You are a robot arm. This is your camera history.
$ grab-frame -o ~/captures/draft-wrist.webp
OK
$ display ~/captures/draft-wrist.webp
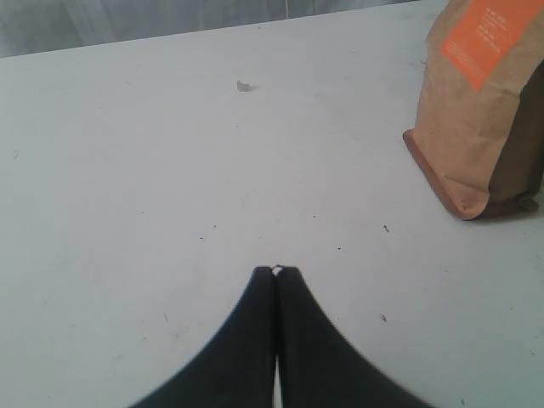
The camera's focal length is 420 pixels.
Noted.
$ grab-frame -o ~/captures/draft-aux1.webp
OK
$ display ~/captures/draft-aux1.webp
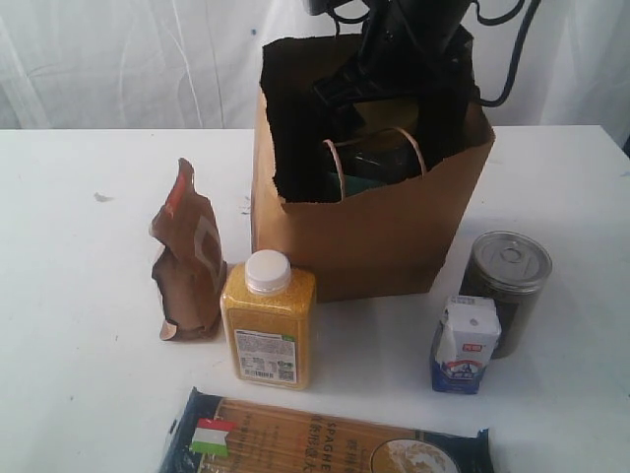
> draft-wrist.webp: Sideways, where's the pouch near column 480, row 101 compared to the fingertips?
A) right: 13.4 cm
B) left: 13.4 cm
A)
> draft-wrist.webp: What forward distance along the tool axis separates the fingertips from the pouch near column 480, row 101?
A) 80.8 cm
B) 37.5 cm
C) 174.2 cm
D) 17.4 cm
D)
